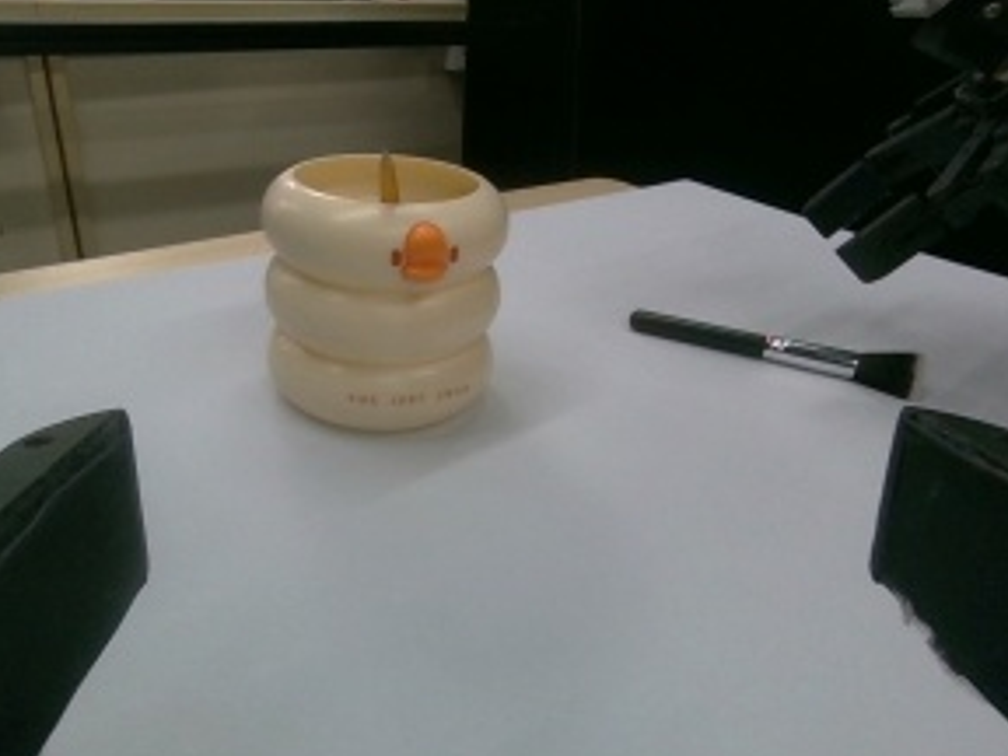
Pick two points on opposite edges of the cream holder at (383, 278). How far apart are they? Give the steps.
Physical size: about 9.6 cm
Opposite edges: (267, 292), (498, 292)
Size in the image = 498 - 267 = 231 px
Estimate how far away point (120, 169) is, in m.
1.468
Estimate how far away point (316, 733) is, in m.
0.202
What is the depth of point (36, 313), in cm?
40.7
